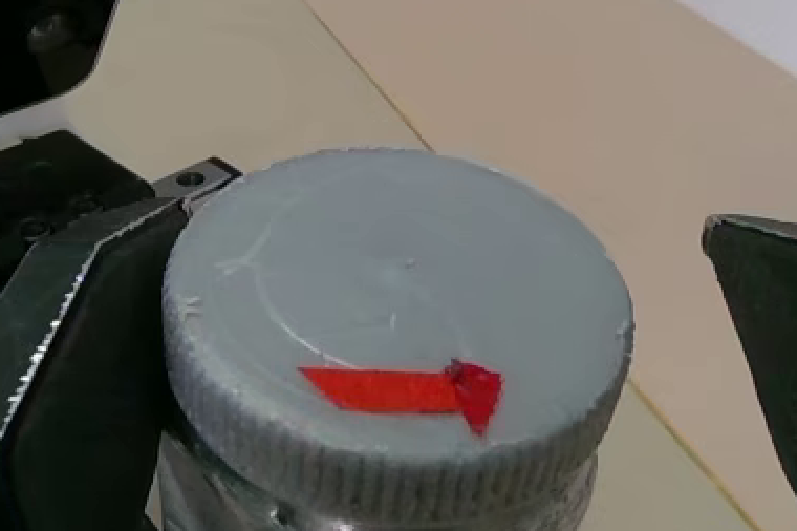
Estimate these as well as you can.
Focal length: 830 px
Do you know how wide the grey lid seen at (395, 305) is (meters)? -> roughly 0.045 meters
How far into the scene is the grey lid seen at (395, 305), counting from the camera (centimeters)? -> roughly 7.9 centimeters
